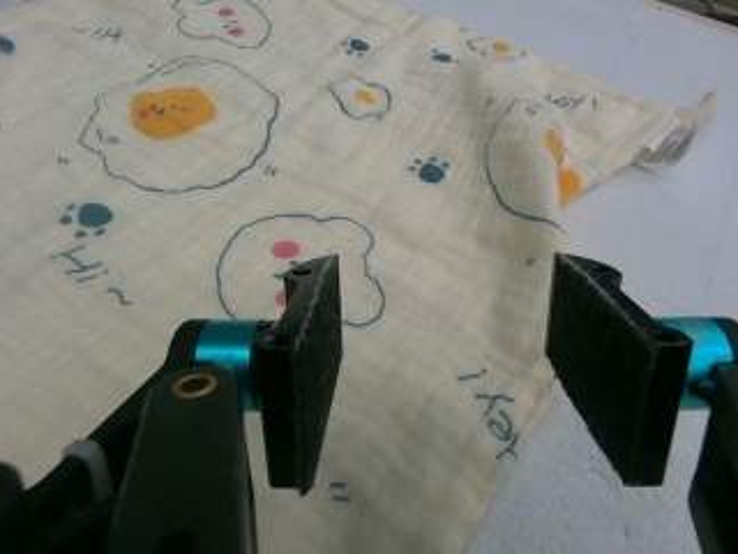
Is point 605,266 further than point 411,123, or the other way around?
point 411,123

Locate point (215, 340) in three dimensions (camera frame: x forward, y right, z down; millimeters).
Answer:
(80, -24, 10)

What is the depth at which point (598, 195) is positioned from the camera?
0.198 metres

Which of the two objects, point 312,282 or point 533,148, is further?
point 533,148

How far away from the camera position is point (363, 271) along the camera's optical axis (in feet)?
0.543

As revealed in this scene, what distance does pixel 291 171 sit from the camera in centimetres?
19.4

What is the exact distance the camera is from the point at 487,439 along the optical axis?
0.132 m

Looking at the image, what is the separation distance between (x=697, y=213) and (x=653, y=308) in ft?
0.197

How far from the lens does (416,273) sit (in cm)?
16.6

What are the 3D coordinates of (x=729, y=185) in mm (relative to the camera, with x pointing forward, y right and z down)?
(207, 156, -39)

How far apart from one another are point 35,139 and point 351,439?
0.167 meters

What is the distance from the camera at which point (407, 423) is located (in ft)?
0.440

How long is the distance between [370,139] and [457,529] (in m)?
0.150

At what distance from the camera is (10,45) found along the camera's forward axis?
23.5 centimetres

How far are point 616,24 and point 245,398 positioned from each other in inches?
12.91

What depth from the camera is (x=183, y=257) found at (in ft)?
0.539

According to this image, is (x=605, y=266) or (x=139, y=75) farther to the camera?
(x=139, y=75)

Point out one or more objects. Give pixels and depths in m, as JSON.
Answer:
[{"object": "small tag", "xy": [667, 137], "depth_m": 0.219}, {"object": "cloth", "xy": [194, 208], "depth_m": 0.178}]
